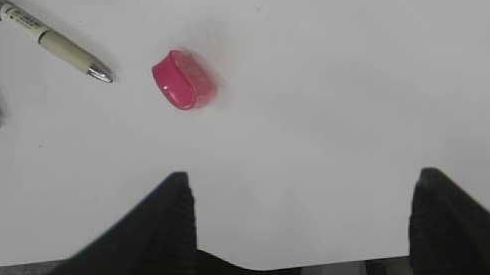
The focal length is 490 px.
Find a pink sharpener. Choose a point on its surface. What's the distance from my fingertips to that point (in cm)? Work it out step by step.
Where the fingertips would meet: at (299, 184), depth: about 12.1 cm
Pink sharpener: at (181, 78), depth: about 29.8 cm
Forward = object depth - fingertip depth = 29.8 - 12.1 = 17.7 cm
Right of the fingertips: about -7.4 cm
Down from the fingertips: about -2.8 cm
Total distance = sqrt(forward^2 + right^2 + down^2) = sqrt(17.7^2 + (-7.4)^2 + (-2.8)^2) = 19.4 cm
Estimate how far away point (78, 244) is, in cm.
36.0
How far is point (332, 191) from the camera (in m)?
0.33
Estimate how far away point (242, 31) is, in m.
0.33
